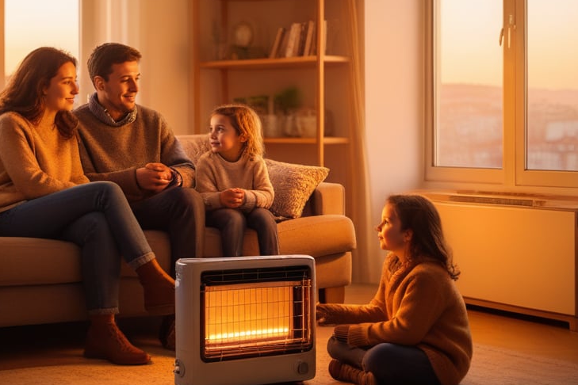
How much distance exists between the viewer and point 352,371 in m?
2.79

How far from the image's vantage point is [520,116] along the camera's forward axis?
4.58 m

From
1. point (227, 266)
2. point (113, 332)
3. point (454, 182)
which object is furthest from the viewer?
point (454, 182)

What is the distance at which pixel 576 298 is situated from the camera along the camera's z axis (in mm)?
3783

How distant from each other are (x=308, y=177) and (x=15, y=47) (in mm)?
1822

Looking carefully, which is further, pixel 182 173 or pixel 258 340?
pixel 182 173

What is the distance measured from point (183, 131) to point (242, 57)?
52 centimetres

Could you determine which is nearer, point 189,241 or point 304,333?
point 304,333

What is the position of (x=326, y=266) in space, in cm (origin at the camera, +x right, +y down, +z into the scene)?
(15, 30, 386)

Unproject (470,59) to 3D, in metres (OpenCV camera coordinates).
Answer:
(0.93, -0.69, 4.90)

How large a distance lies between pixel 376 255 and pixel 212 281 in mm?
2529

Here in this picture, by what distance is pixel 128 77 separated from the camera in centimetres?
360

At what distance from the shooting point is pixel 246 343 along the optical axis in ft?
8.71

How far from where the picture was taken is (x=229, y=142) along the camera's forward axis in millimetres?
3679

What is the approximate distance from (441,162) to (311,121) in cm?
74

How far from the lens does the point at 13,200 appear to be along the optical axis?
3.28m

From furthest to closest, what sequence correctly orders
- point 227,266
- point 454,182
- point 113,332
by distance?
1. point 454,182
2. point 113,332
3. point 227,266

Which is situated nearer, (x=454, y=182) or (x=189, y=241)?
(x=189, y=241)

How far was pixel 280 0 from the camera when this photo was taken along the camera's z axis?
5.39m

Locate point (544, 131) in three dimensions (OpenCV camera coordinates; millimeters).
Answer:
(1186, -283, 4463)

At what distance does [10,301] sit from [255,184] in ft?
3.47

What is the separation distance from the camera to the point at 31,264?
3.07 metres

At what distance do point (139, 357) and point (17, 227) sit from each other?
62cm
